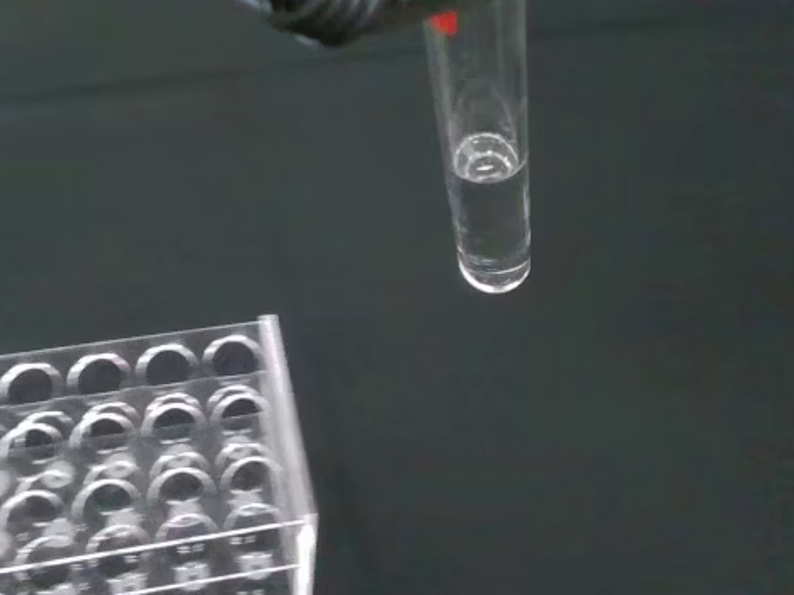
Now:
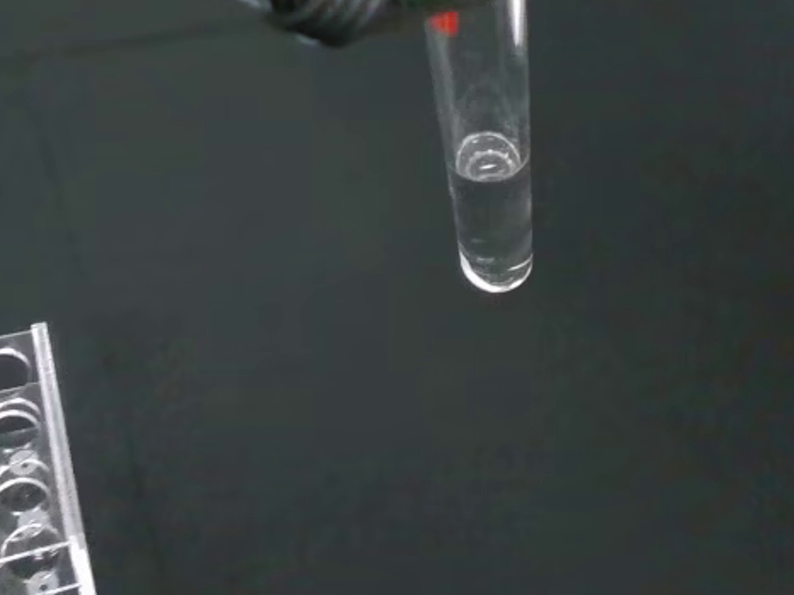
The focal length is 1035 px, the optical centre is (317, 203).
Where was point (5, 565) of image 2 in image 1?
[230, 539]
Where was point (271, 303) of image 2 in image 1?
[482, 315]
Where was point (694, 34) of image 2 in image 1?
out of view
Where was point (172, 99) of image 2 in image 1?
[387, 114]
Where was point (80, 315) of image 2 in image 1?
[301, 312]
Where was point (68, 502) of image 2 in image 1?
[312, 480]
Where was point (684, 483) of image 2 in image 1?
out of view
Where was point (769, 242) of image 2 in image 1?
out of view
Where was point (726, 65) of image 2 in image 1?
out of view
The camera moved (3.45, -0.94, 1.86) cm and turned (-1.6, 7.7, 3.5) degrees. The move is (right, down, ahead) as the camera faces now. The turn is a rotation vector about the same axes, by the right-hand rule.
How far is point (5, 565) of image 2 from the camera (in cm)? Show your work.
In image 1: (230, 539)
Lens distortion: small
With the camera's turn undone = (230, 539) rotated by (1.6, -7.7, -3.5) degrees = (109, 522)
Parallax in x = 109 − 5 = 104 px
Pixels from centre = 109 − 317 = -208 px
Depth = (focal length × move right − pixels from centre × move ahead) ÷ parallax = (1035 × 3.45 − (-208) × 1.86) ÷ 104 = (3570.75 − (-386.88)) ÷ 104 = 3957.63 ÷ 104 = 38.1 cm
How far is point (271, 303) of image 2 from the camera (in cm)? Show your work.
In image 1: (482, 315)
Lens distortion: small
With the camera's turn undone = (482, 315) rotated by (1.6, -7.7, -3.5) degrees = (347, 279)
Parallax in x = 347 − 271 = 76 px
Pixels from centre = 347 − 317 = 30 px
Depth = (focal length × move right − pixels from centre × move ahead) ÷ parallax = (1035 × 3.45 − 30 × 1.86) ÷ 76 = (3570.75 − 55.8) ÷ 76 = 3514.95 ÷ 76 = 46.2 cm
